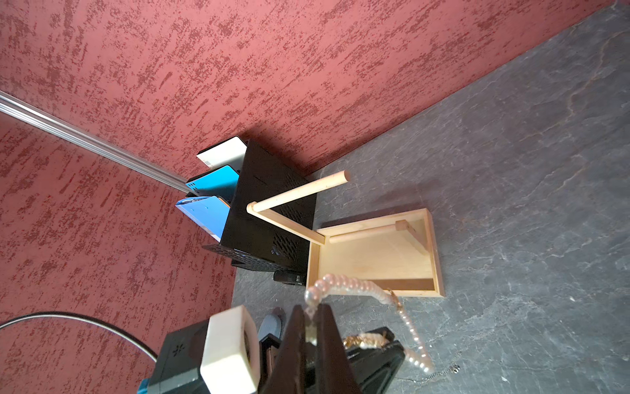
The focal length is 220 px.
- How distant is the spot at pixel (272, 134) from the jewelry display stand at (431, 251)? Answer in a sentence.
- I get 19.4 inches.
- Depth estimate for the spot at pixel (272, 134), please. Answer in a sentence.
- The spot at pixel (272, 134) sits about 25.8 inches away.
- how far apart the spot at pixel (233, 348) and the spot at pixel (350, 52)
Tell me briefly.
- Roughly 20.3 inches.
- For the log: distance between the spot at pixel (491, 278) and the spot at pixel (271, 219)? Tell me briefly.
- Just about 16.2 inches.
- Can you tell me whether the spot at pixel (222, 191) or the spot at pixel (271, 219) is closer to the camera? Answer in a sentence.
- The spot at pixel (271, 219) sits closer.
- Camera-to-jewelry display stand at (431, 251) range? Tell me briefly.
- Close to 15.9 inches.
